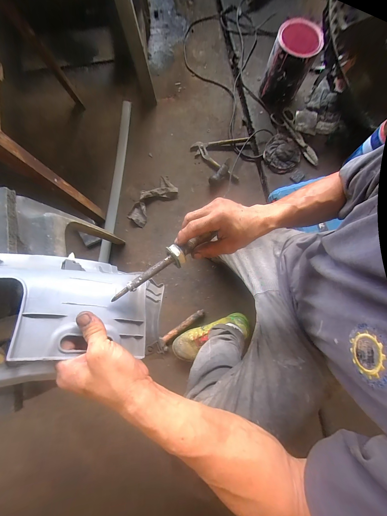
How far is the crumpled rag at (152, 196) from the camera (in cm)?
81.3
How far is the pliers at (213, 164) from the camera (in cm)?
83.2
